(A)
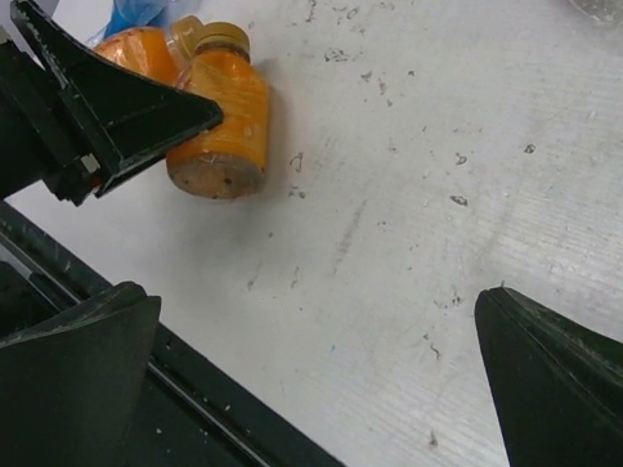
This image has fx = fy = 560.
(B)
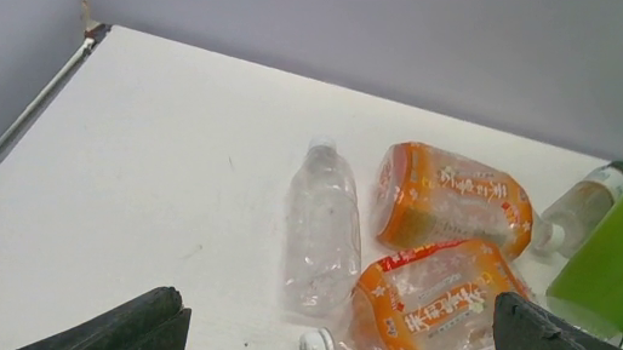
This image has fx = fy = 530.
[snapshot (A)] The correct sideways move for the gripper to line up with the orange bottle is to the left.
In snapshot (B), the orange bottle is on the right.
